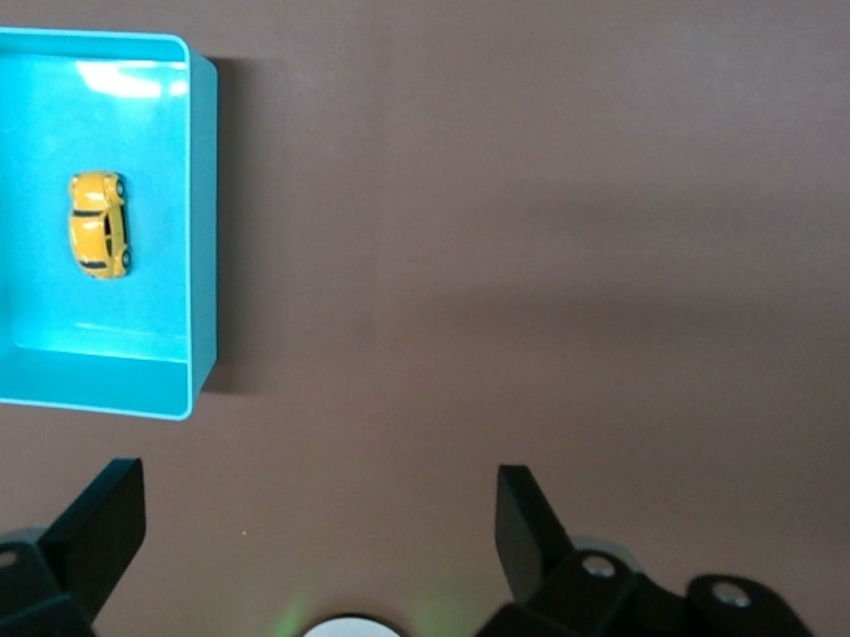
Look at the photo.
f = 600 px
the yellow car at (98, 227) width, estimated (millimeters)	48
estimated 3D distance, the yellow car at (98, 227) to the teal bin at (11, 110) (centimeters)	14.6
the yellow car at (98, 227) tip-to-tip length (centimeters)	10.2
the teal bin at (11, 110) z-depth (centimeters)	57.8
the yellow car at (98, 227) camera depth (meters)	0.565
